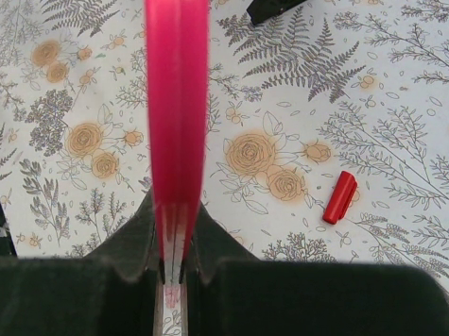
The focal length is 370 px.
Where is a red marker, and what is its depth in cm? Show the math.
Location: (346, 185)
Edges: (331, 222), (351, 174)
Span in the image = sqrt((351 - 331)^2 + (222 - 174)^2) = 52 px
Physical span: about 4.1 cm
Distance from the camera = focal length * physical span / span in the image = 370 * 4.1 / 52 = 29.2 cm
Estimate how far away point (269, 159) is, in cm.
32.3
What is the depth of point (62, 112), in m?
0.410
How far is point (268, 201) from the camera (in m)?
0.308
